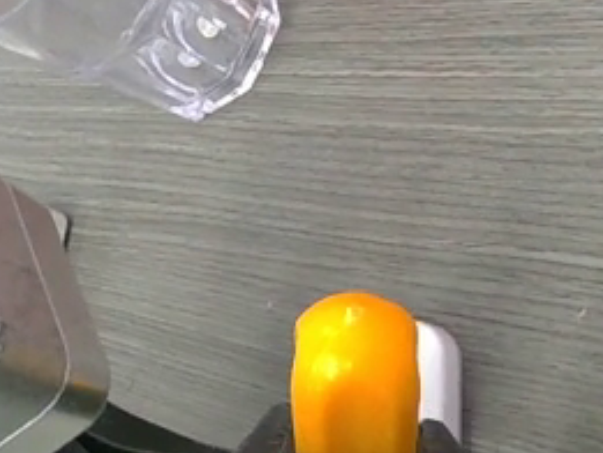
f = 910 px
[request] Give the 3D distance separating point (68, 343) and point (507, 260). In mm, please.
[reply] 155 millimetres.
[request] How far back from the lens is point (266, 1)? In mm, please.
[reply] 325 millimetres.
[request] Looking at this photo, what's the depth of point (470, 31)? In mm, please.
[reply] 276 millimetres.
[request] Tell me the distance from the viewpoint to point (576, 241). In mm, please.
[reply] 236 millimetres.
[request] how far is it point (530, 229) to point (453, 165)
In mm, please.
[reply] 33 millimetres.
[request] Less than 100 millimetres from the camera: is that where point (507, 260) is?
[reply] No.
